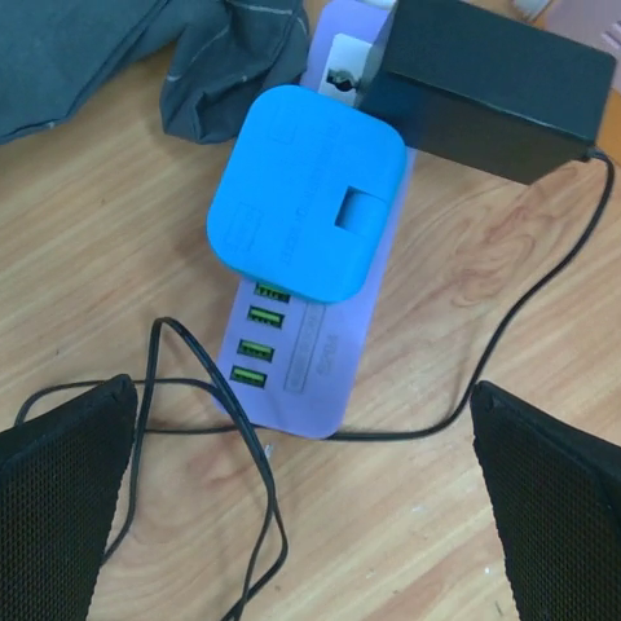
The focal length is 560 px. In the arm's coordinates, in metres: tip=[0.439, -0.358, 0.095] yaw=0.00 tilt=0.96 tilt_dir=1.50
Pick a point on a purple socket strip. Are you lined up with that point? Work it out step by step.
Purple socket strip: at (295, 406)
Going straight down, the gripper lands at: (287, 380)
Offset right in the image ≈ 0.003 m
Offset up in the image ≈ -0.009 m
Image right, in the arm's axes = (cos(yaw), sin(yaw)) = (cos(0.00), sin(0.00)) = (1.000, 0.000)
Image up, in the arm's axes = (-sin(yaw), cos(yaw)) = (0.000, 1.000)
Move = offset right * image right + offset up * image up = 0.003 * (1.000, 0.000) + (-0.009) * (0.000, 1.000) = (0.003, -0.009) m
Target = tip + move = (0.439, -0.358) + (0.003, -0.009) = (0.442, -0.367) m
Distance to move = sqrt(0.003^2 + (-0.009)^2) = 0.009 m
Lined up (within 0.02 m)? 0.009 < 0.02, so yes
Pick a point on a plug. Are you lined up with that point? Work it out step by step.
Plug: at (466, 74)
Going straight down, the gripper lands at: (287, 380)
Offset right in the image ≈ 0.047 m
Offset up in the image ≈ 0.090 m
Image right, in the arm's axes = (cos(yaw), sin(yaw)) = (cos(0.00), sin(0.00)) = (1.000, 0.000)
Image up, in the arm's axes = (-sin(yaw), cos(yaw)) = (0.000, 1.000)
Move = offset right * image right + offset up * image up = 0.047 * (1.000, 0.000) + 0.090 * (0.000, 1.000) = (0.047, 0.090) m
Target = tip + move = (0.439, -0.358) + (0.047, 0.090) = (0.486, -0.268) m
Distance to move = sqrt(0.047^2 + 0.090^2) = 0.102 m
Lined up (within 0.02 m)? 0.102 >= 0.02, so no
